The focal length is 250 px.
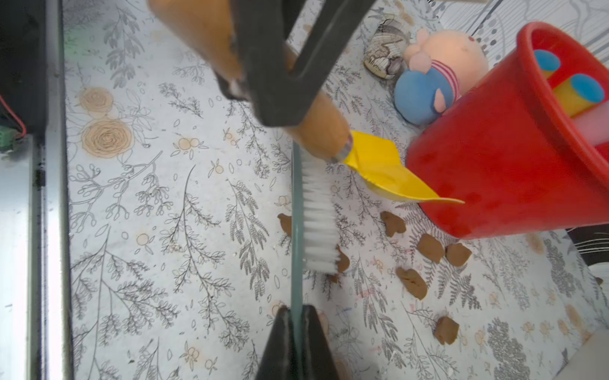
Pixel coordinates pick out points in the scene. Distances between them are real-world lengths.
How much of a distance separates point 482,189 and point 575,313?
318 mm

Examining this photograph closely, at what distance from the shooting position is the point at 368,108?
388 millimetres

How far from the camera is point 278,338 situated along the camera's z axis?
0.078 m

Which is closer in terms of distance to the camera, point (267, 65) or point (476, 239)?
point (267, 65)

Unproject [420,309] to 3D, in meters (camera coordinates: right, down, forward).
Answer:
(0.132, 0.127, 0.301)

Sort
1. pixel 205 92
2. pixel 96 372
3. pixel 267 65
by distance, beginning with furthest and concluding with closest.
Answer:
pixel 205 92
pixel 96 372
pixel 267 65

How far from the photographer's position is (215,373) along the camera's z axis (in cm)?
20.4

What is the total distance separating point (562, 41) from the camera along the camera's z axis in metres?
0.285

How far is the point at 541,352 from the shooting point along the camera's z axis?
354 millimetres

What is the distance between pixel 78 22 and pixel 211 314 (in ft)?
1.023

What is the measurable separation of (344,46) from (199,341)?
0.738 ft

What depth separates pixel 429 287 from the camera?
31.8 cm

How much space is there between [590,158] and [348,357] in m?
0.246

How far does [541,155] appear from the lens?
0.724ft

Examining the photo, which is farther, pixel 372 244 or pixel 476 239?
pixel 476 239

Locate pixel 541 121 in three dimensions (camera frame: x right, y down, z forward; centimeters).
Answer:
(19.6, -5.4, 21.3)

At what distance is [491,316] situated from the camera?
0.341 meters

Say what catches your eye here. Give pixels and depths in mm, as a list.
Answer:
- bucket (517, 169): 241 mm
